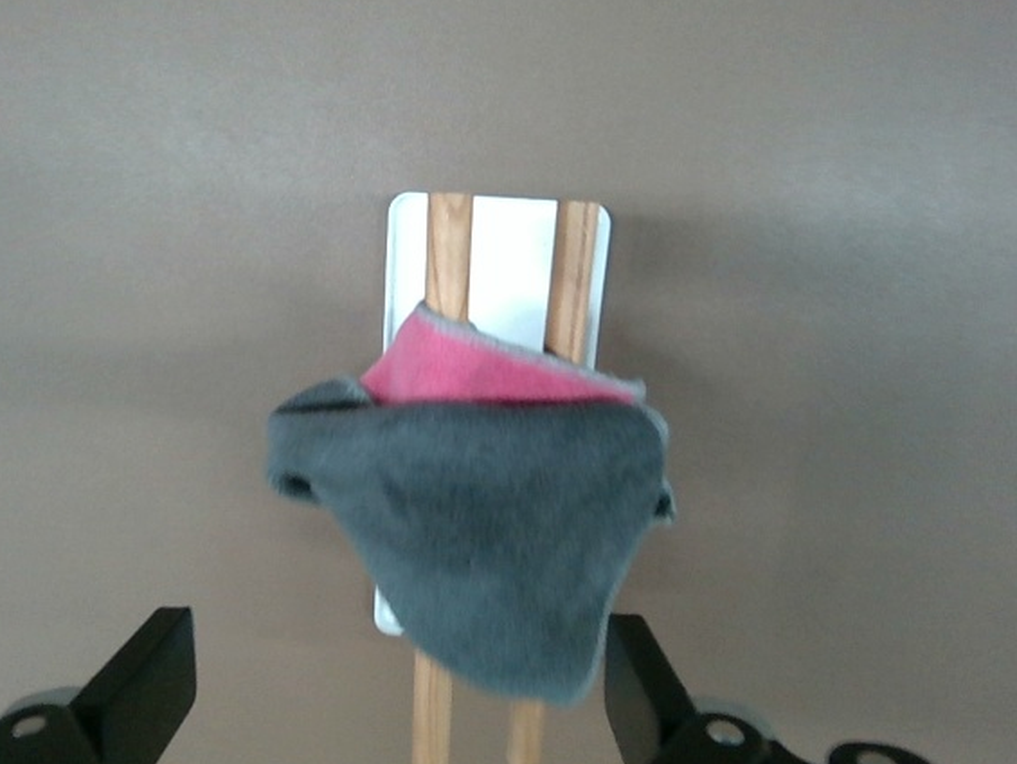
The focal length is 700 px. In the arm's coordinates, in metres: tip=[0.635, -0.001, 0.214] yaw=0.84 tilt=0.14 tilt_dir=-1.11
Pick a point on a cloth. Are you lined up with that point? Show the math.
Cloth: pixel (499, 510)
Where the gripper would land: (426, 533)
Gap right in the picture ~ 0.024 m
Gap up in the picture ~ 0.006 m
Picture right, in the arm's axes = (cos(yaw), sin(yaw)) = (cos(0.84), sin(0.84)) = (0.667, 0.745)
Picture up, in the arm's axes = (-sin(yaw), cos(yaw)) = (-0.745, 0.667)
Move = gap right * picture right + gap up * picture up = 0.024 * (0.667, 0.745) + 0.006 * (-0.745, 0.667) = (0.012, 0.022) m
New position = tip + move = (0.635, -0.001) + (0.012, 0.022) = (0.647, 0.021) m
Length of the move = sqrt(0.012**2 + 0.022**2) = 0.025 m
Lined up (within 0.02 m)? 0.025 >= 0.02, so no
